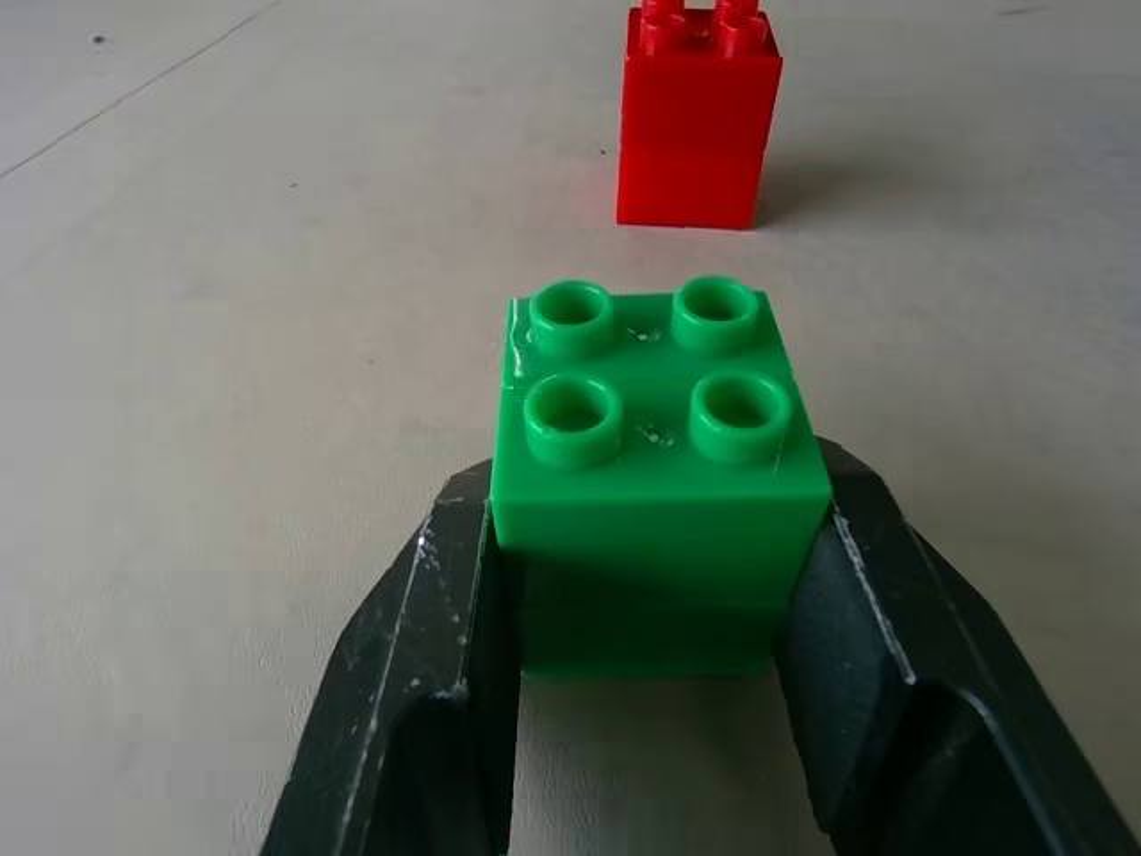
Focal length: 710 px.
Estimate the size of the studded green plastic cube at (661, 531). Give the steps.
Physical size ≈ 4.5 cm
Endpoints: (655, 294), (665, 674)
Size in the image = √((665 - 655)² + (674 - 294)²) = 380 px
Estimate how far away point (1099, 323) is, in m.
0.135
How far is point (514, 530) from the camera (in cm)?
7.1
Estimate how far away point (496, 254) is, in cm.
15.3
